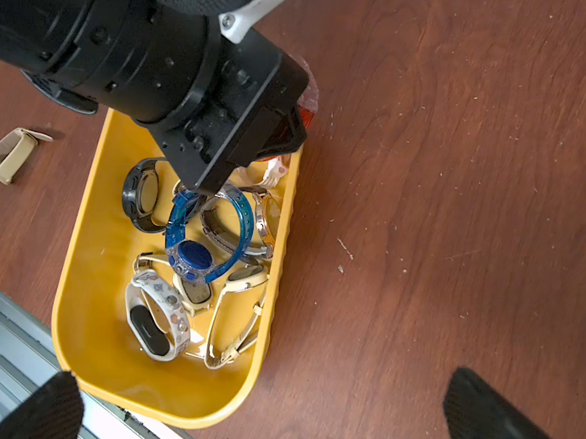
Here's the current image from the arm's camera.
Is the gap between the fingertips and the box at (91, 257) smaller than 10 centimeters? Return a boolean.
=> false
